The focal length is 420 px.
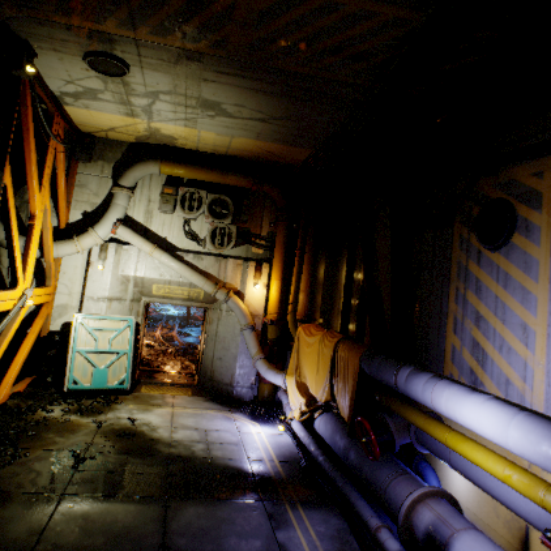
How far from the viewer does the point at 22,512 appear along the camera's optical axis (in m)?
5.75

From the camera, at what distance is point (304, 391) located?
10.4 meters

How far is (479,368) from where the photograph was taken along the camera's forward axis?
681cm

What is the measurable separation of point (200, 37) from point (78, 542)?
721 centimetres

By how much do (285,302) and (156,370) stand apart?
16.4ft

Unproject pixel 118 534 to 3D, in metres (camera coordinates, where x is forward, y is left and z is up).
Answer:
(5.60, 2.04, -3.30)

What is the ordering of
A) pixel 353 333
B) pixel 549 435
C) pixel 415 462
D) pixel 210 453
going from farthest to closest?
1. pixel 353 333
2. pixel 210 453
3. pixel 415 462
4. pixel 549 435

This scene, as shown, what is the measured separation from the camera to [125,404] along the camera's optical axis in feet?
35.2

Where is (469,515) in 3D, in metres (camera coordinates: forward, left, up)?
(6.76, -2.89, -3.56)

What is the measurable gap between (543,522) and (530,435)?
1098 millimetres

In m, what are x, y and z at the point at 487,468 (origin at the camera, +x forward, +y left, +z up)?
(5.00, -2.36, -2.13)

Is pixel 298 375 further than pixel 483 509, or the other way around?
pixel 298 375

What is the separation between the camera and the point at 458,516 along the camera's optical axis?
570cm

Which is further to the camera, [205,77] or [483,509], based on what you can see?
[205,77]

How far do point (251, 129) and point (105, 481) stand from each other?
25.9 ft

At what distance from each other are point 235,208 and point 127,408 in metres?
6.16

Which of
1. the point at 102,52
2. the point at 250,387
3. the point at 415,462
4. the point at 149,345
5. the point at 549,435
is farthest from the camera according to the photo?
the point at 149,345

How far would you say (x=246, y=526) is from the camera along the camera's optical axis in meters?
6.20

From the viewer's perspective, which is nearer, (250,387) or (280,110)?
(280,110)

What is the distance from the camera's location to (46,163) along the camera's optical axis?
367 inches

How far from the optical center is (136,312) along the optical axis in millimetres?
12404

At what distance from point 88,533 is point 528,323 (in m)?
6.43

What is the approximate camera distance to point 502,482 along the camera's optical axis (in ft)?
16.0
